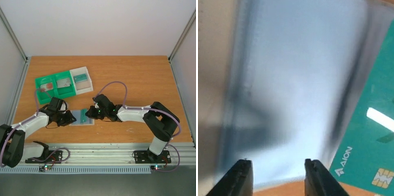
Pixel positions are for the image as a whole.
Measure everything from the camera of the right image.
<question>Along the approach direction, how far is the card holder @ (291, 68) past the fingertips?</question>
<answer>Roughly 0.021 metres ahead of the tips.</answer>
